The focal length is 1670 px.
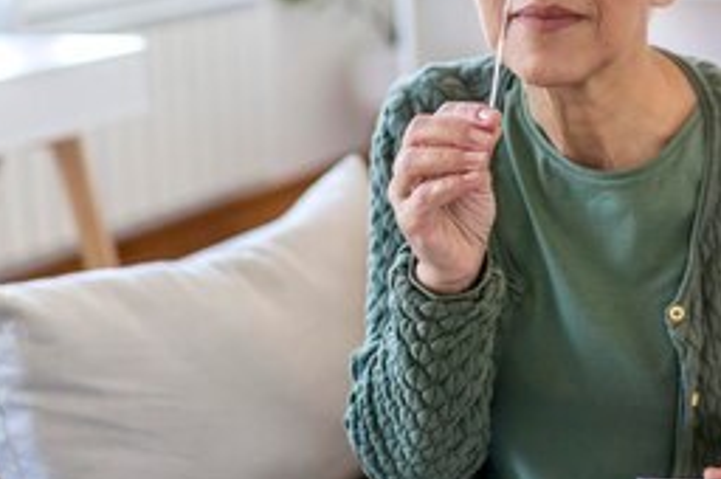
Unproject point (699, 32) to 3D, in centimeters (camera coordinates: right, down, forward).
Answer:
(74, -45, 357)

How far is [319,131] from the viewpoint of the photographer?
4.47 metres

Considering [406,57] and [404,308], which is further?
[406,57]

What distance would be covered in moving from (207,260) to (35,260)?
6.48ft

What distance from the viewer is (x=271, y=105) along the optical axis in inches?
168

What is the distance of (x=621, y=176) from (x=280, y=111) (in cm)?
302

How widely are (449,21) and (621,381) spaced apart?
2.32 meters

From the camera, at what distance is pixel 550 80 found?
126 centimetres

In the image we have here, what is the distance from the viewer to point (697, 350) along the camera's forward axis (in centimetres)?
130

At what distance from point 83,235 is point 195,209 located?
52.9 inches

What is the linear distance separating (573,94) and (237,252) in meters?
0.59

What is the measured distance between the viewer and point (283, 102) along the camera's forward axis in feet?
14.2

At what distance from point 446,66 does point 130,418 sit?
469mm

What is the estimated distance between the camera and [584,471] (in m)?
1.37

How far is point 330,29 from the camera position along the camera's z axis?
4474 mm

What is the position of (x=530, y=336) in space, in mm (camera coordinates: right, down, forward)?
(139, 79, 1364)

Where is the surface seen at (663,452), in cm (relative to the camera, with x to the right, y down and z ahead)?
(24, 17, 134)

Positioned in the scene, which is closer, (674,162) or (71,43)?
(674,162)

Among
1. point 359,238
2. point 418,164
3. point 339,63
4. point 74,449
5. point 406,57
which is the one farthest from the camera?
point 339,63

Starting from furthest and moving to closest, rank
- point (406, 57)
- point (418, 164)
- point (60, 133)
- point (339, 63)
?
point (339, 63) > point (406, 57) > point (60, 133) > point (418, 164)

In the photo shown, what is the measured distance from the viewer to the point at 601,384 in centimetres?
134

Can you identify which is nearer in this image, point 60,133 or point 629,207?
point 629,207

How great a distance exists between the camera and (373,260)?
4.64 ft
